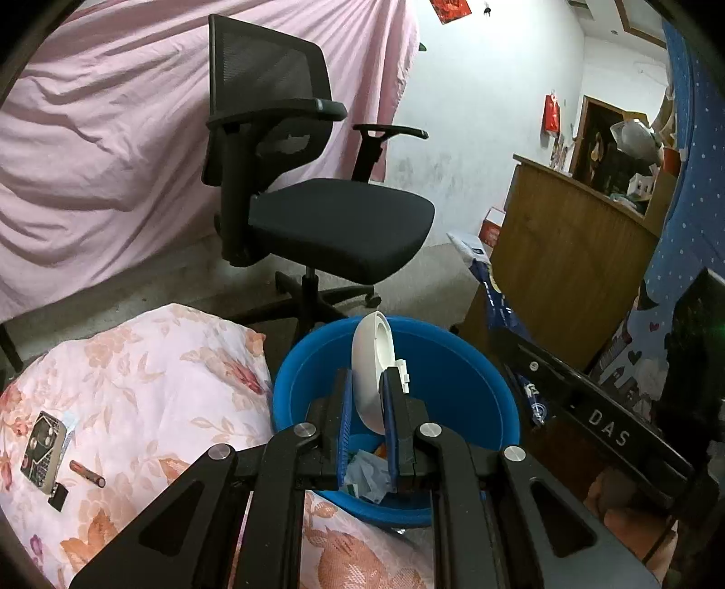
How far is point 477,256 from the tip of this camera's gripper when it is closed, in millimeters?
121

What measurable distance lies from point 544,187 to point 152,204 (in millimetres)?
1113

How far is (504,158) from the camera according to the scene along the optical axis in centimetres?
171.9

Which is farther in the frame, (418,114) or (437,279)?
(437,279)

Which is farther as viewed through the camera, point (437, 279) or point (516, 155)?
point (437, 279)

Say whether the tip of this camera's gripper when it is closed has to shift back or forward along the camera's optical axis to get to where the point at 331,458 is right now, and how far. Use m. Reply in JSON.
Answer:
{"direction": "back", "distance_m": 0.063}

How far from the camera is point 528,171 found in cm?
52.8

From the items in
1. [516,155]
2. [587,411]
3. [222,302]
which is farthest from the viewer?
[222,302]

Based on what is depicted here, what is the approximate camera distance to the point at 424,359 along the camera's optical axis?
38.5 cm

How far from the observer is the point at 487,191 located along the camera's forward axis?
5.957 feet

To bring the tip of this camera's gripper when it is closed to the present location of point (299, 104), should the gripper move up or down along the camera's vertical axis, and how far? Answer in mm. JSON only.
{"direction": "up", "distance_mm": 269}

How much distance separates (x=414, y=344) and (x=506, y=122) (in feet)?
6.636

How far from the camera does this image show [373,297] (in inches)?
44.95

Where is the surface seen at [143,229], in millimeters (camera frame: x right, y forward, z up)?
(-728, 679, 254)

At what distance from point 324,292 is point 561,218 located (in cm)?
72.6

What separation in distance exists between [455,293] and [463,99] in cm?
113.0

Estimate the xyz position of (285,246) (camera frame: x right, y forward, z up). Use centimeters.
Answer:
(-13.2, 44.7, 10.0)

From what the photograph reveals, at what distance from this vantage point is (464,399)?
34.3cm

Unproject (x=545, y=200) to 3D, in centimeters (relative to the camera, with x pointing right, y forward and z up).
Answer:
(43.0, 52.2, 24.9)

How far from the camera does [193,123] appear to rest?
59.9 cm

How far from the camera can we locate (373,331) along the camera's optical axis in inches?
5.40

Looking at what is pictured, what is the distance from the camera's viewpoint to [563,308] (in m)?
0.562

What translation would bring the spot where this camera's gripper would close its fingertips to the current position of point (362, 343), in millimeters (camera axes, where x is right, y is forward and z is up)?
(0, 2, 17)

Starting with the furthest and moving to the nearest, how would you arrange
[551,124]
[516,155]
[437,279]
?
[551,124]
[437,279]
[516,155]

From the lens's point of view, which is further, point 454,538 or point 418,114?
point 418,114

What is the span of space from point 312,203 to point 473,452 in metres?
0.591

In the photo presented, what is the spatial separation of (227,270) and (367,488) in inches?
37.97
